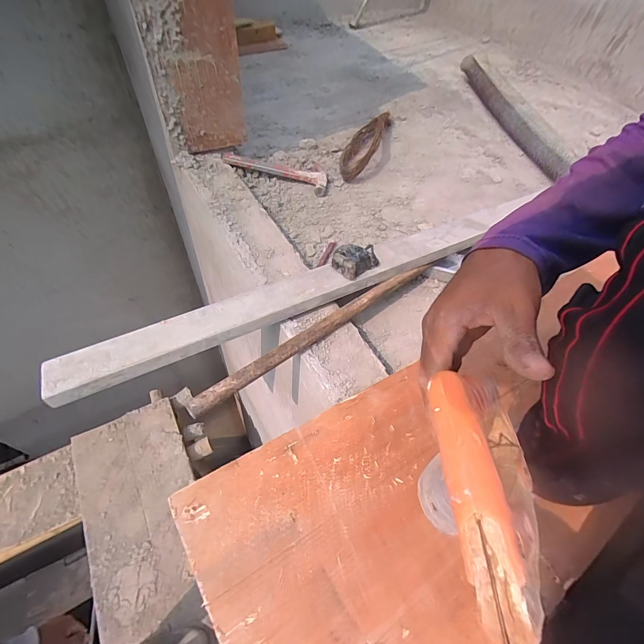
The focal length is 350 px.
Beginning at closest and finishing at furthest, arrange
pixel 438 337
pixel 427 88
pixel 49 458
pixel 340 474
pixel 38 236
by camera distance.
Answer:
pixel 438 337, pixel 340 474, pixel 38 236, pixel 427 88, pixel 49 458

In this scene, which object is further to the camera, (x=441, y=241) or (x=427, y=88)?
(x=427, y=88)

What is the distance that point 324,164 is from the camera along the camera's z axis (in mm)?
1023

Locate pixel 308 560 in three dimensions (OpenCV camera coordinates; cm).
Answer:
(-1.6, 27.8, 41.2)

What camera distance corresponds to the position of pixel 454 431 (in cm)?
20.3

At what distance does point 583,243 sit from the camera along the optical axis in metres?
0.299

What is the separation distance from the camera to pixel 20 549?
1376 mm

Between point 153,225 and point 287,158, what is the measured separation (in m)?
0.729

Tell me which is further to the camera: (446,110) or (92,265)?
(92,265)

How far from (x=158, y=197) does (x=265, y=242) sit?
0.848 m

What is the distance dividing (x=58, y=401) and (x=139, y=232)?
1.101 meters

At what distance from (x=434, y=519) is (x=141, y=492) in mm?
1498

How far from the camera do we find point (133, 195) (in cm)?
128.9

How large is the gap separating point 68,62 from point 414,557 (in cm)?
134.2

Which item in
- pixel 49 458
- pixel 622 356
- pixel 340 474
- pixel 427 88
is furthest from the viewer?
pixel 49 458

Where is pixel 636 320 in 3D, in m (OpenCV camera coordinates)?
(0.154, -0.001, 0.172)

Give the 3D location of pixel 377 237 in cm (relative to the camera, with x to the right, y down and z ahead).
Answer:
(13.7, -20.7, 86.7)

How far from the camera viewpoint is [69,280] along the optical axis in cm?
140.2

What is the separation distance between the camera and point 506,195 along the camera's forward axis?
101.5 centimetres

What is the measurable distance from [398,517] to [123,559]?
1.424 m

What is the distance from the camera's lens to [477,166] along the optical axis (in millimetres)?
1078

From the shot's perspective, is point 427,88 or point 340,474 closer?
point 340,474

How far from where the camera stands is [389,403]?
551 mm
